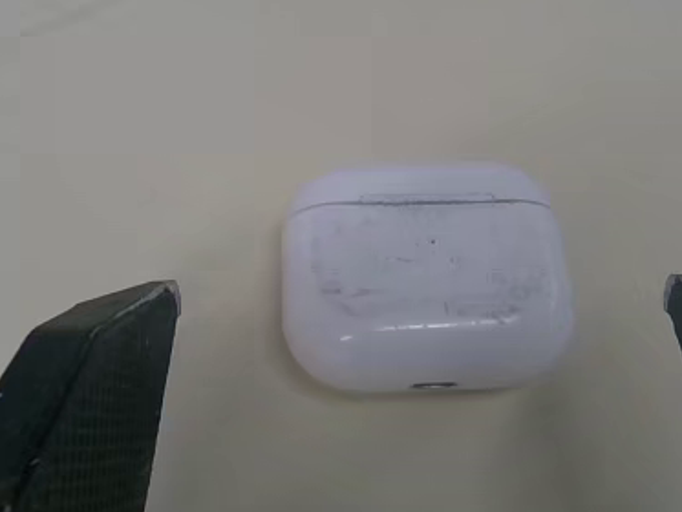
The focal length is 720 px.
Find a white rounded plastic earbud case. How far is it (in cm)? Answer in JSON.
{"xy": [428, 273], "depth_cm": 12.0}
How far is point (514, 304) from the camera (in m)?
0.12
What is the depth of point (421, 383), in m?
0.12
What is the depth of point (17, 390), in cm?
6.6
